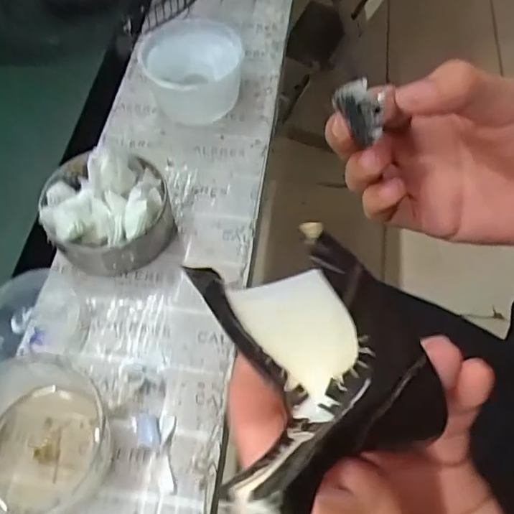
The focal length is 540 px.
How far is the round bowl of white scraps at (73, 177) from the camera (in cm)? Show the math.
Edge pixels: (38, 208), (171, 208)
Real size: about 12.9 cm
Apparent size = 171 - 38 = 133 px
Distance = focal length * real size / apparent size = 540 * 12.9 / 133 = 52.4 cm
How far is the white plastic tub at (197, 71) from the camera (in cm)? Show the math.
Edge pixels: (191, 18), (191, 125)
Real size: about 12.2 cm
Apparent size = 125 - 18 = 107 px
Distance = focal length * real size / apparent size = 540 * 12.2 / 107 = 61.6 cm
